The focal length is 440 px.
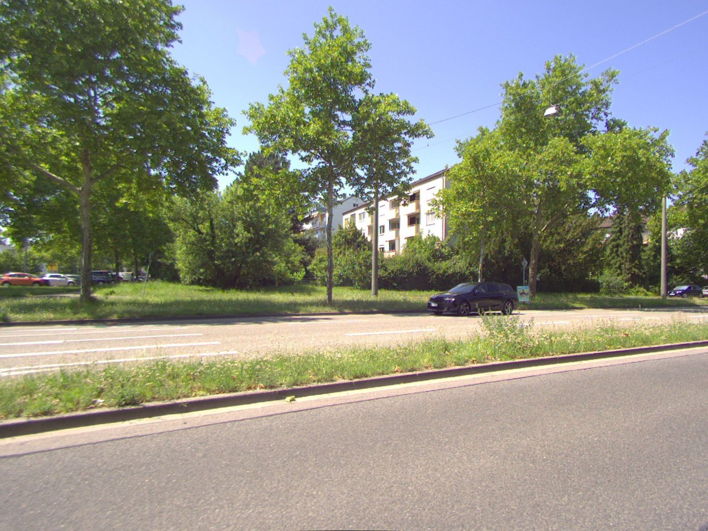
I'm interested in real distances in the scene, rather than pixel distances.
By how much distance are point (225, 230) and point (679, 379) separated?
1331 inches

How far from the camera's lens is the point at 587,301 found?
28.2 meters

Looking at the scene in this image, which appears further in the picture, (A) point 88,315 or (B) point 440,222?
(B) point 440,222

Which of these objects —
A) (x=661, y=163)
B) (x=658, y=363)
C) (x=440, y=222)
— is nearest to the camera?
(x=658, y=363)

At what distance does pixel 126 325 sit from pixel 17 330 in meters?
2.26

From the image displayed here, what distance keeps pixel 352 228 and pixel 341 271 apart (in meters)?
17.0

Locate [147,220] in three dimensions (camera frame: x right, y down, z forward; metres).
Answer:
(-26.71, -5.63, 56.10)

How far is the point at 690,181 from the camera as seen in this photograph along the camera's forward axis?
117 ft

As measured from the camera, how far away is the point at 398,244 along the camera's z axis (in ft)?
188

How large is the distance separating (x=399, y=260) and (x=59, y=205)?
2823cm

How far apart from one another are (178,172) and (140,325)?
8.29 meters

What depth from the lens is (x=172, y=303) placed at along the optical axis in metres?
16.4

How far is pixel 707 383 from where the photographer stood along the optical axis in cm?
629

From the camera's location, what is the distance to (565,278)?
47176 millimetres

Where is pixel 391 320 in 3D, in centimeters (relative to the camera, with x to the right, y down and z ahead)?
(119, 168, 1387)

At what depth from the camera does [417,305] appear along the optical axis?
2140cm

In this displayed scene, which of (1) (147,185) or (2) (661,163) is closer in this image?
(1) (147,185)

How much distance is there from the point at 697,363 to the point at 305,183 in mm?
17681

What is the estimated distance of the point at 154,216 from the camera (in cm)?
5543

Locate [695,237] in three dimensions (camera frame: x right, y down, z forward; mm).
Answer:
(31560, -2477, 40479)

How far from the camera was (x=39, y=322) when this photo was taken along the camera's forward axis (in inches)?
480

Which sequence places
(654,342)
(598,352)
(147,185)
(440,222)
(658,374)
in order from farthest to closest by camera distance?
(440,222), (147,185), (654,342), (598,352), (658,374)

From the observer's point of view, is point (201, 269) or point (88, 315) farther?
point (201, 269)
